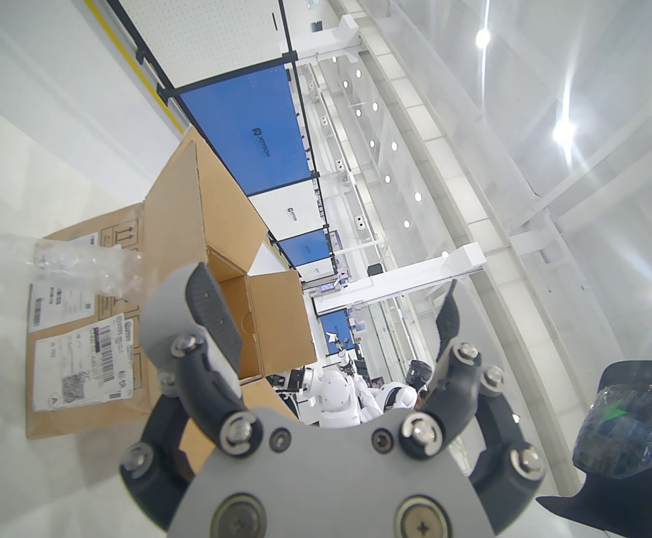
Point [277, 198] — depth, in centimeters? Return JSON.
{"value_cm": 340.3}
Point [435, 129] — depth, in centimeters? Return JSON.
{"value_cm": 549.6}
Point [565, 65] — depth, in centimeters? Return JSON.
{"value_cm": 299.4}
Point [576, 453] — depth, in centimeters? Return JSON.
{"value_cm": 35.1}
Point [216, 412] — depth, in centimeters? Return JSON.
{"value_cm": 6.8}
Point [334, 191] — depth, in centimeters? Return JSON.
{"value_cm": 743.0}
